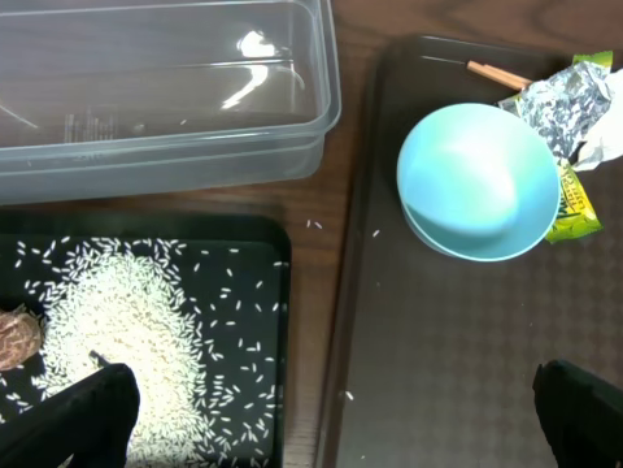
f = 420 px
The camera depth at pixel [310, 336] is 0.317 meters.
Of pixel [475, 53] and pixel [197, 142], the one farther from the camera is pixel [475, 53].
The camera sees pixel [48, 280] at a depth of 0.328 meters.
The segment joining pixel [46, 173] and pixel [310, 336] has a length of 0.205 meters.
In this image, the depth of pixel [400, 388] is roughly 0.304 meters.
The depth of pixel [46, 173] is 0.270 meters.
Between pixel [197, 142] and pixel [48, 280], the distance is 0.176 meters.
Pixel [618, 148] sits 0.326 meters from the camera.
